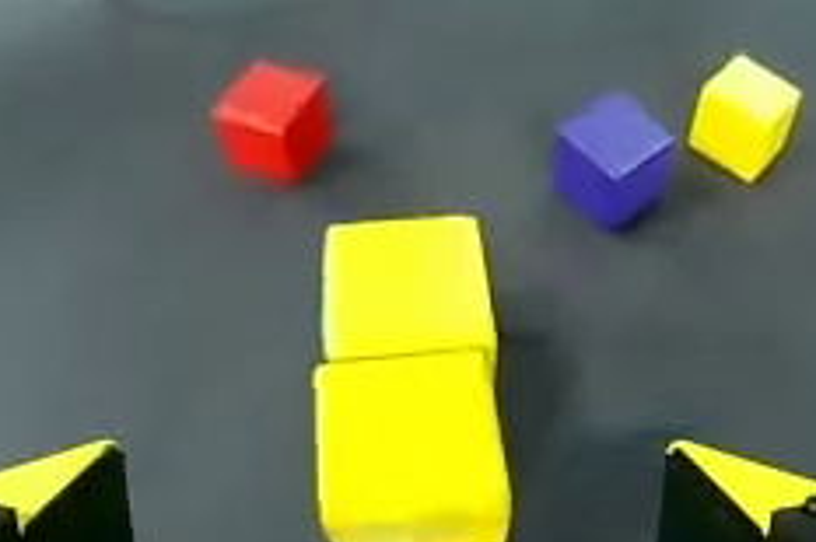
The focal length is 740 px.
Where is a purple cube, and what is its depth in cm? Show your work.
Pixel: (614, 148)
Edge pixels: (576, 202), (650, 117)
Apparent span = √((650 − 576)² + (202 − 117)²) = 113 px
Real span ≈ 3.9 cm
Distance from the camera = focal length × real span ÷ apparent span = 740 × 3.9 ÷ 113 = 25.5 cm
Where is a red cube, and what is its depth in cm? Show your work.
Pixel: (271, 117)
Edge pixels: (273, 64), (273, 180)
Apparent span = 180 − 64 = 116 px
Real span ≈ 4.4 cm
Distance from the camera = focal length × real span ÷ apparent span = 740 × 4.4 ÷ 116 = 28.1 cm
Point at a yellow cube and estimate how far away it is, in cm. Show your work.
Pixel: (411, 466)
Edge pixels: (319, 466), (501, 452)
Apparent span = √((501 − 319)² + (466 − 452)²) = 183 px
Real span ≈ 3.0 cm
Distance from the camera = focal length × real span ÷ apparent span = 740 × 3.0 ÷ 183 = 12.1 cm
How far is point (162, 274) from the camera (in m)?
0.251
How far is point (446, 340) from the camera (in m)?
0.129
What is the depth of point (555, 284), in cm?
24.1
